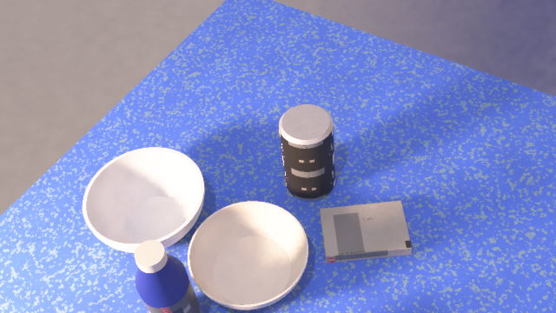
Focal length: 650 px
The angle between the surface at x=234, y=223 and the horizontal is 61 deg.
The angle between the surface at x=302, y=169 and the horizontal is 90 deg.
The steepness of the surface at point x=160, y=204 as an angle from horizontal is 0 deg.
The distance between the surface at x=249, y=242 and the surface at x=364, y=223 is 14.6cm.
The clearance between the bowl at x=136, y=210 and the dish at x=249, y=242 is 0.8cm.
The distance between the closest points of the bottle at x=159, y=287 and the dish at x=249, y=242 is 0.7cm.
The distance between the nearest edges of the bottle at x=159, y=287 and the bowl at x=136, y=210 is 5.2cm.
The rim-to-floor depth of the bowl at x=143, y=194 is 5.9cm.
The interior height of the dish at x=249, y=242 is 4.3cm.
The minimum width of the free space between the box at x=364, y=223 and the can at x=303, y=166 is 2.2cm.
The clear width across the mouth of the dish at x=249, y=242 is 13.8cm.
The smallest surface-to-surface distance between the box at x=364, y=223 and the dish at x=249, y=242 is 2.7cm.
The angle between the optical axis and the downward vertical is 40 deg.
